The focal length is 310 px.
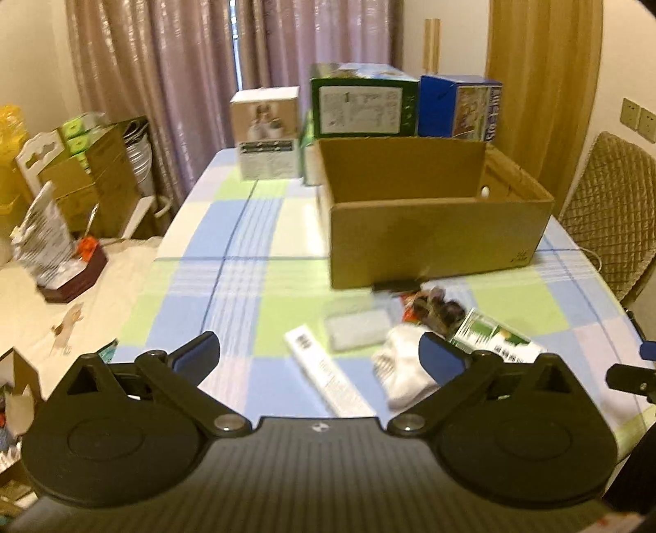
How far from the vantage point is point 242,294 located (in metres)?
0.404

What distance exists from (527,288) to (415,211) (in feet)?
0.791

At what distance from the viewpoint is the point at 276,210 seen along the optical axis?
555 millimetres

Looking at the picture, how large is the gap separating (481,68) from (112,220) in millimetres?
1373

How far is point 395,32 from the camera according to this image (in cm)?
117.9

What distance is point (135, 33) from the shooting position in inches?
40.15

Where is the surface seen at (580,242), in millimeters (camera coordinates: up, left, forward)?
(62, -899, 769)

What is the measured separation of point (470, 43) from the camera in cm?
66.0

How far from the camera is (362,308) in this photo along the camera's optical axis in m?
0.382

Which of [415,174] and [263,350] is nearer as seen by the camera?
[263,350]

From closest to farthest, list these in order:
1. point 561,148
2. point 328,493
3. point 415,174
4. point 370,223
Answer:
point 328,493, point 370,223, point 415,174, point 561,148

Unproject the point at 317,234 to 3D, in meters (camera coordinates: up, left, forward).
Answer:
(0.042, 0.004, 0.499)

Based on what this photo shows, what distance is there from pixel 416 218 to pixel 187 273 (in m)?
0.334

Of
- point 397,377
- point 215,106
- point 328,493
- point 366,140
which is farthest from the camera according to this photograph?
point 215,106

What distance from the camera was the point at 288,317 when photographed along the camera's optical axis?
0.374 metres

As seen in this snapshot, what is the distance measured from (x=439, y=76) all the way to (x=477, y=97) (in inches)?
4.26

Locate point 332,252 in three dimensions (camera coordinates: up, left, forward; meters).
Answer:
(0.009, -0.014, 0.362)

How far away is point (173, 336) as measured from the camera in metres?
0.349

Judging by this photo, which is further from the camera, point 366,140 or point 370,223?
point 366,140

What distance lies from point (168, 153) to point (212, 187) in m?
1.128

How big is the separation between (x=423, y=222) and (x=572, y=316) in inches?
11.46

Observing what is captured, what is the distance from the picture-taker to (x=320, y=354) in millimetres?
290

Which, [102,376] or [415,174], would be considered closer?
[102,376]
